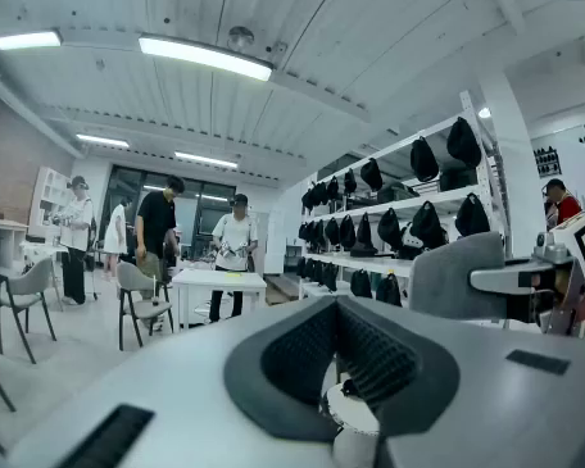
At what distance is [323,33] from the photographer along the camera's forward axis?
3.679ft

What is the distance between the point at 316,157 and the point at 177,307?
325.9cm

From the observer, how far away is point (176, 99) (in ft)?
7.211

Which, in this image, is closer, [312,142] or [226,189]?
[312,142]

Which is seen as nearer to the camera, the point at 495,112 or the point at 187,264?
the point at 495,112

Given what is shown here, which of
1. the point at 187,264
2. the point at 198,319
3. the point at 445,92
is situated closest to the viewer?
the point at 445,92

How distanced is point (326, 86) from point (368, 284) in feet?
6.858

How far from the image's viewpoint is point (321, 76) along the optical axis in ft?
5.351

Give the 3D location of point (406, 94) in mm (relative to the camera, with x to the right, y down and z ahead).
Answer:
(1271, -1611, 1619)

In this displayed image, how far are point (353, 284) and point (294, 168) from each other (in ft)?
11.673

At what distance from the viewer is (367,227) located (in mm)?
1304

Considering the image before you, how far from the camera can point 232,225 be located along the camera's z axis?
7.895ft

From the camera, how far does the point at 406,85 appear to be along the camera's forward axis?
148.5cm

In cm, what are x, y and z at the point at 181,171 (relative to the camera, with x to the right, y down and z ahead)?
(-295.9, -153.8, 471.9)

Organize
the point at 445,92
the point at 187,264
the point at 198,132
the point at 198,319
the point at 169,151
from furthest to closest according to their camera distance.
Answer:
1. the point at 187,264
2. the point at 169,151
3. the point at 198,132
4. the point at 198,319
5. the point at 445,92

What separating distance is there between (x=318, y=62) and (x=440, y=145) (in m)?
1.459

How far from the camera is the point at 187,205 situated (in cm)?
502.1

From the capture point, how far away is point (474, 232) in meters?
0.594

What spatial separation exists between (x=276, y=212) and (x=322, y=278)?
3.615 metres

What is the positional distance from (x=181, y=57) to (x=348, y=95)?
179.0 centimetres

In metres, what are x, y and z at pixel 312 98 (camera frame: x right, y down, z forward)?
(0.166, -1.459, 1.768)

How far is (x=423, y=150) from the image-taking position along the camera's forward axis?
2.777 ft

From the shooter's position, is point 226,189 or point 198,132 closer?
point 198,132
